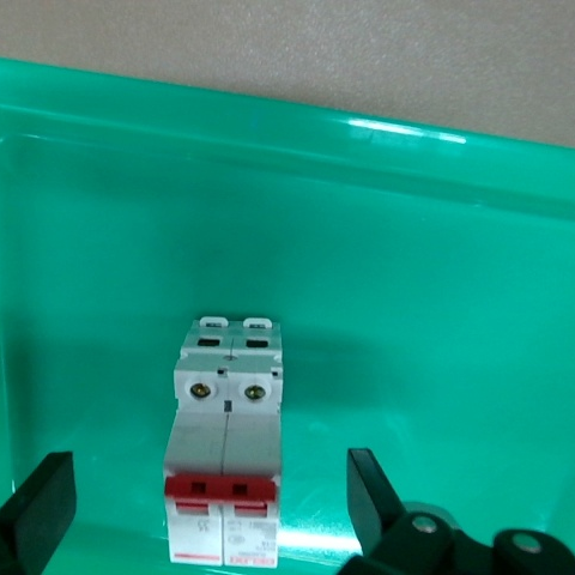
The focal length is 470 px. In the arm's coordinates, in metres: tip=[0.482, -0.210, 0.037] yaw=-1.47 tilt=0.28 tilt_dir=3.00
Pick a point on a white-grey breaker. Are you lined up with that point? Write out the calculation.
White-grey breaker: pixel (225, 419)
Going straight down, the gripper lands at: (210, 458)
Error right in the picture ≈ 0.007 m
Error up in the picture ≈ 0.020 m
Picture right, in the arm's axes = (cos(yaw), sin(yaw)) = (cos(-1.47), sin(-1.47)) = (0.101, -0.995)
Picture up, in the arm's axes = (-sin(yaw), cos(yaw)) = (0.995, 0.101)
Move = error right * picture right + error up * picture up = 0.007 * (0.101, -0.995) + 0.020 * (0.995, 0.101) = (0.021, -0.005) m
New position = tip + move = (0.482, -0.210) + (0.021, -0.005) = (0.503, -0.215) m
Distance to move = sqrt(0.021^2 + (-0.005)^2) = 0.022 m
Lined up (within 0.02 m)? 0.022 >= 0.02, so no
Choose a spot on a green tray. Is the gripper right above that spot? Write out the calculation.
Green tray: pixel (454, 301)
Going straight down, the gripper lands at: (210, 458)
Error right in the picture ≈ 0.093 m
Error up in the picture ≈ 0.045 m
Picture right, in the arm's axes = (cos(yaw), sin(yaw)) = (cos(-1.47), sin(-1.47)) = (0.101, -0.995)
Picture up, in the arm's axes = (-sin(yaw), cos(yaw)) = (0.995, 0.101)
Move = error right * picture right + error up * picture up = 0.093 * (0.101, -0.995) + 0.045 * (0.995, 0.101) = (0.054, -0.088) m
New position = tip + move = (0.482, -0.210) + (0.054, -0.088) = (0.536, -0.298) m
Distance to move = sqrt(0.054^2 + (-0.088)^2) = 0.103 m
Lined up (within 0.02 m)? 0.103 >= 0.02, so no
